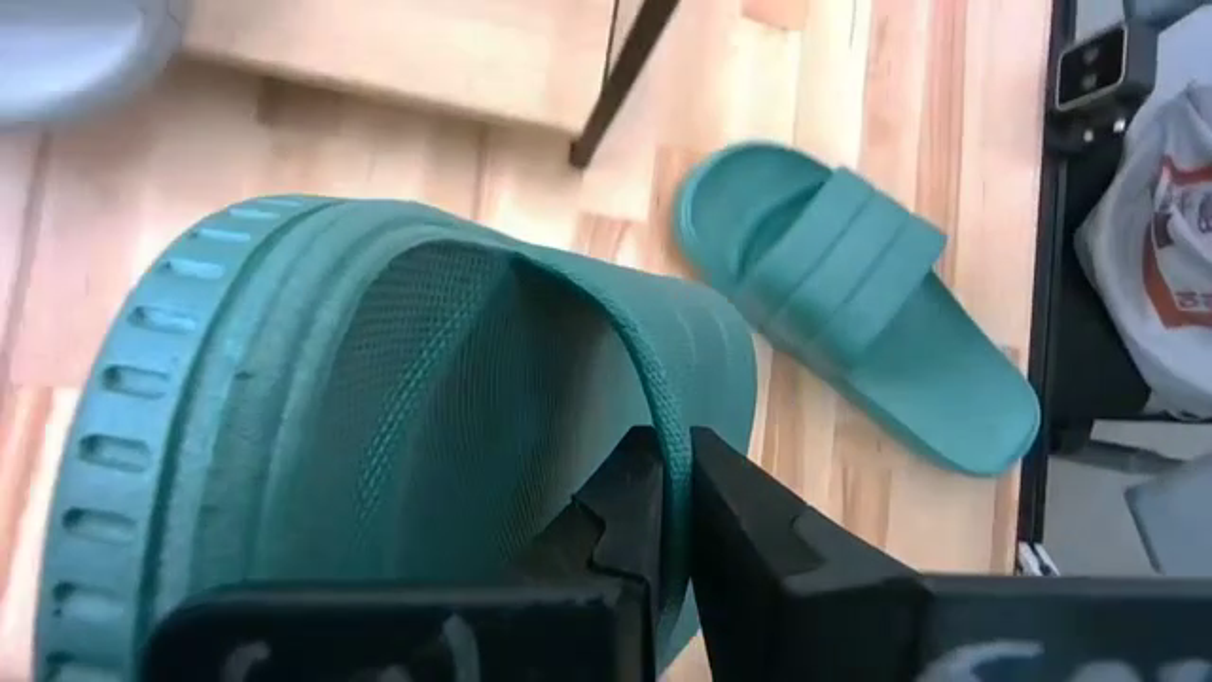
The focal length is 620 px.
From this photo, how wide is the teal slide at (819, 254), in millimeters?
102 mm

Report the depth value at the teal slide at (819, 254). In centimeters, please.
32.5 cm

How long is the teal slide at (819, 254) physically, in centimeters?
26.0 cm

